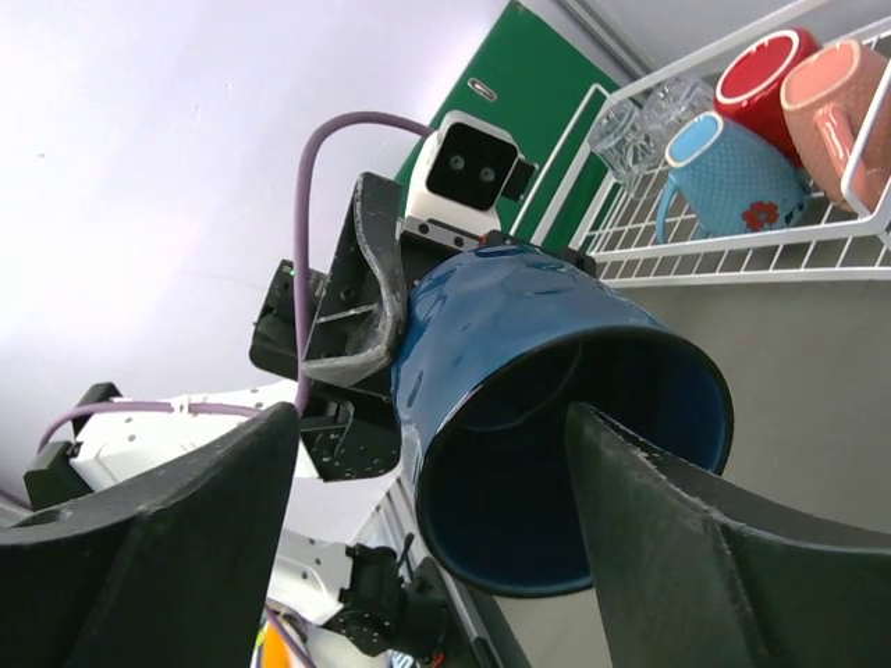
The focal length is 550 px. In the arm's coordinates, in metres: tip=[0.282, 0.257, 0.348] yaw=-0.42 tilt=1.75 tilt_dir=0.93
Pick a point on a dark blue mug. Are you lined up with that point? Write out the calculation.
Dark blue mug: at (515, 337)
Spot straight below the gripper: (431, 412)
Offset right in the image ~ 0.034 m
Offset up in the image ~ -0.005 m, ignoring height (the point only appears above the landing spot because of the viewpoint)
Image right, in the arm's axes = (cos(yaw), sin(yaw)) = (cos(-0.42), sin(-0.42)) = (0.913, -0.408)
Image up, in the arm's axes = (-sin(yaw), cos(yaw)) = (0.408, 0.913)
Move = offset right * image right + offset up * image up = 0.034 * (0.913, -0.408) + (-0.005) * (0.408, 0.913) = (0.029, -0.018) m
New position = tip + move = (0.282, 0.257) + (0.029, -0.018) = (0.311, 0.239) m
Length of the move = sqrt(0.029**2 + (-0.018)**2) = 0.034 m
Lined up (within 0.02 m)? 0.034 >= 0.02, so no
